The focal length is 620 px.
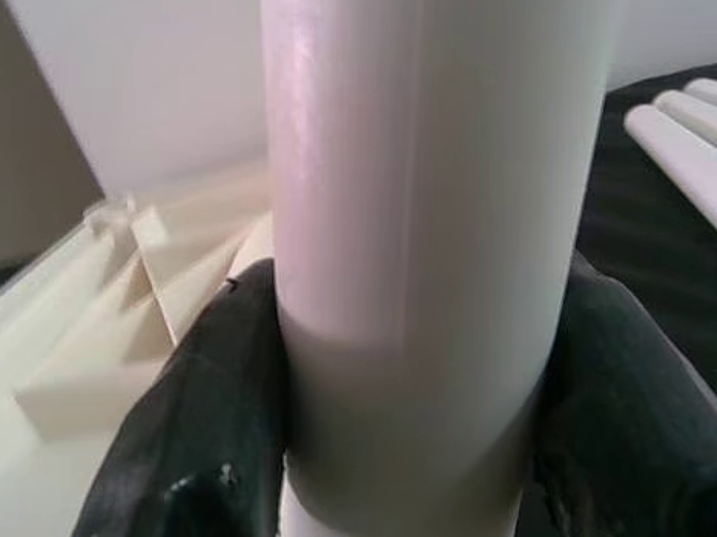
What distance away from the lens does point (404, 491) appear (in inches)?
2.85

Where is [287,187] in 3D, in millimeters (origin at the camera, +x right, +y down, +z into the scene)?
(-7, -8, 64)

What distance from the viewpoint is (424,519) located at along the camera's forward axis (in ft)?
0.245

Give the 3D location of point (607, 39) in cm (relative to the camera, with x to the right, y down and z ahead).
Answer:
(2.4, -2.2, 5.9)

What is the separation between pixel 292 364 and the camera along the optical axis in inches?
2.85

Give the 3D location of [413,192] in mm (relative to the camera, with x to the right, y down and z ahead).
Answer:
(5, -7, 58)

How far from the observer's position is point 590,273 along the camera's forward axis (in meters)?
0.074

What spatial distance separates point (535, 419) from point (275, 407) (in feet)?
0.097

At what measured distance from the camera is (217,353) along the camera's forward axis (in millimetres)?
65

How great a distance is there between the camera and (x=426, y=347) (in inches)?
2.47

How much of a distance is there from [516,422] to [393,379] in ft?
0.053

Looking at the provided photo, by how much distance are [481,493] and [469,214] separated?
0.115 ft

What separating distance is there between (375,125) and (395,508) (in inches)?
1.76

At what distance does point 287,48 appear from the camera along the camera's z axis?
2.33 inches

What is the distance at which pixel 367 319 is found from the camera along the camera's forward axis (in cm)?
6.3

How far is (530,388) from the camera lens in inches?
2.74
